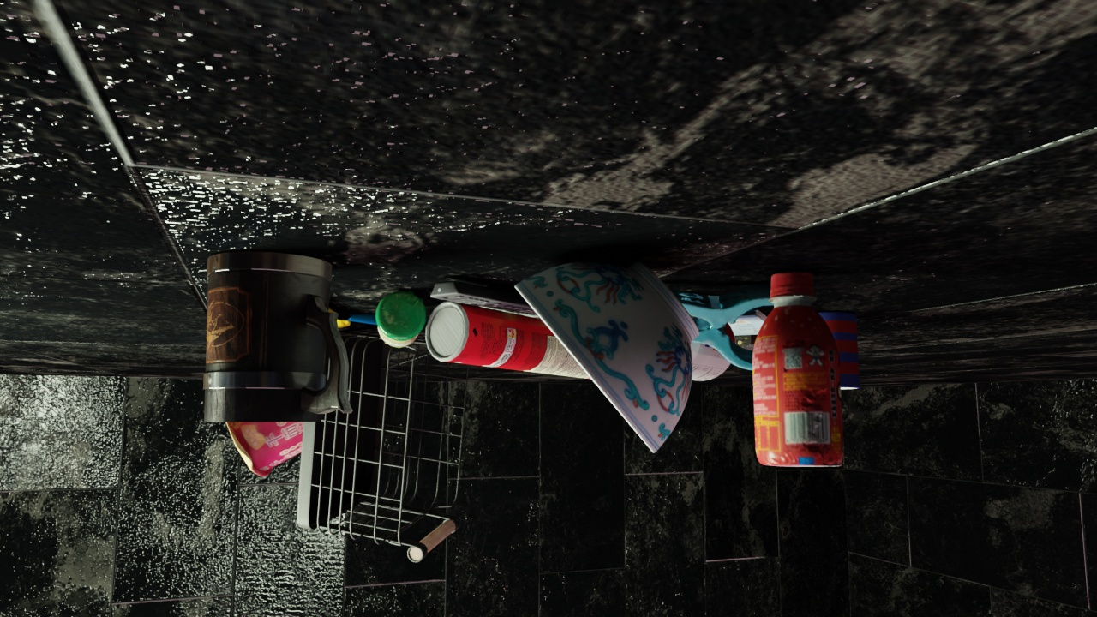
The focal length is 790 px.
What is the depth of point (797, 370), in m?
0.532
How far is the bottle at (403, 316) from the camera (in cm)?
70.2
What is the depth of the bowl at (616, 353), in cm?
52.6
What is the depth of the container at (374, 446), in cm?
85.9
